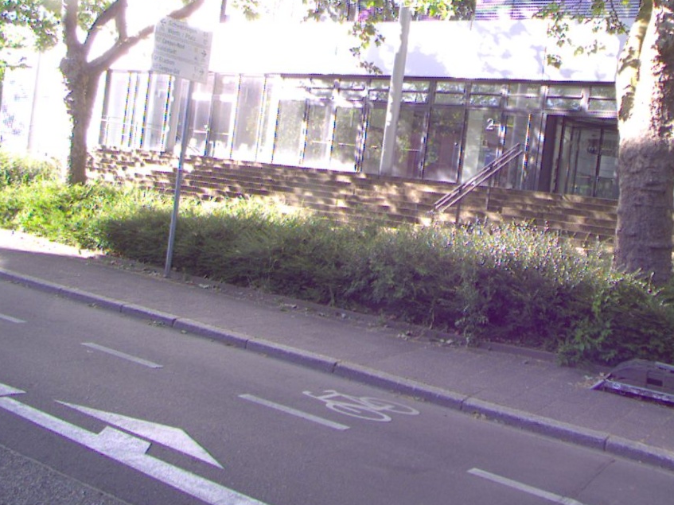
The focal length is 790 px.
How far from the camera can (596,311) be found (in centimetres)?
790

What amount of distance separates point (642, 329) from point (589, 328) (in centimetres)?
53

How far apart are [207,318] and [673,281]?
5261 mm

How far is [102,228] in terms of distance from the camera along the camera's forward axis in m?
12.8

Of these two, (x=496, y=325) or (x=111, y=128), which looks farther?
(x=111, y=128)

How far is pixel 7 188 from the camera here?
1509cm

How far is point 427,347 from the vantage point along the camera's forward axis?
28.3ft

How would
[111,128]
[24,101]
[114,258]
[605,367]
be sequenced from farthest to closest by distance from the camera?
[24,101]
[111,128]
[114,258]
[605,367]

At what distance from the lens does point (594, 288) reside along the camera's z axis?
27.1 feet

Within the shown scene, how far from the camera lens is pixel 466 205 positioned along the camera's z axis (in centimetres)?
1757

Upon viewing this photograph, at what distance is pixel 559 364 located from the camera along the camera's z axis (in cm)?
819

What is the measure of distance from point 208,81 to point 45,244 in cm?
429

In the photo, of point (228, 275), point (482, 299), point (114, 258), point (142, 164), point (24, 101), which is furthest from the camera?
point (24, 101)

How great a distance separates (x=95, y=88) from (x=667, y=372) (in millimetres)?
11399

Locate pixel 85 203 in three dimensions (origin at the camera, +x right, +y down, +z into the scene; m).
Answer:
(-4.29, -0.82, 13.89)

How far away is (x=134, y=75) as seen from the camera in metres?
34.5

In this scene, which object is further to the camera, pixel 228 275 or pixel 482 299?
pixel 228 275

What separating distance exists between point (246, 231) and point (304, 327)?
345 centimetres

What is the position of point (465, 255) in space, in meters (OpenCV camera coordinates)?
(1.55, 0.03, 9.30)

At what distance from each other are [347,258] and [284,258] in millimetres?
928

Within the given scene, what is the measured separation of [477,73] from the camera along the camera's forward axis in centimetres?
2302

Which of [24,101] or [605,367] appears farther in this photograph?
[24,101]

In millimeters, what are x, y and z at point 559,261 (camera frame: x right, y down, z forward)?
(2640, 106, 9110)
